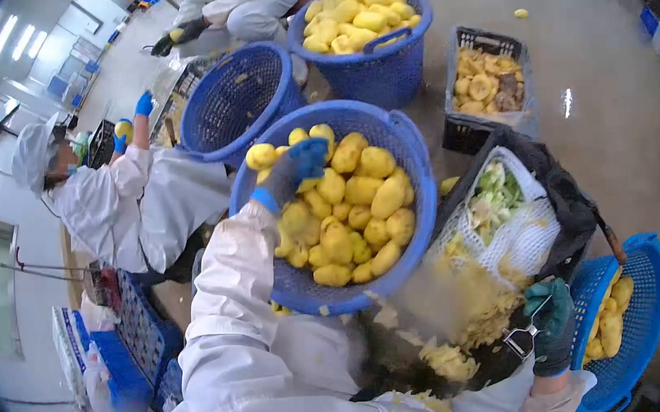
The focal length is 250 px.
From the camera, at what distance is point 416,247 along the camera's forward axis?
42.7cm

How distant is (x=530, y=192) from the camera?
409 millimetres

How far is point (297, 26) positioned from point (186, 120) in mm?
505

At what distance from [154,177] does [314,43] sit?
61.4 centimetres

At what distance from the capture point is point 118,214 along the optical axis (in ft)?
1.829

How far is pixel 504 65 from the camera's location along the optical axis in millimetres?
570

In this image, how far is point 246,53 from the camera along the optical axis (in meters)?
0.745

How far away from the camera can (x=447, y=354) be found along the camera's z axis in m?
0.386

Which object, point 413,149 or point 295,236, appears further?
point 295,236

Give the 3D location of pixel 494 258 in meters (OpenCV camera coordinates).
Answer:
(0.351, 0.111, 0.439)

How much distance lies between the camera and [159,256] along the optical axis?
705mm

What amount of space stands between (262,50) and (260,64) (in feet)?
0.250

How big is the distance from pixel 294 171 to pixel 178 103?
1026mm

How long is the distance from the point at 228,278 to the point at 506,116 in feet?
2.451

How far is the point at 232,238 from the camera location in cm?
32.6

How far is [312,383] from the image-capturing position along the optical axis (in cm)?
33.7

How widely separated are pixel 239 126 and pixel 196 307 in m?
0.855

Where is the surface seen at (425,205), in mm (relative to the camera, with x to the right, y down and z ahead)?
(170, -1, 423)

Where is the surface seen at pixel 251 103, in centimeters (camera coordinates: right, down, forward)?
(-33.1, -43.0, 95.5)
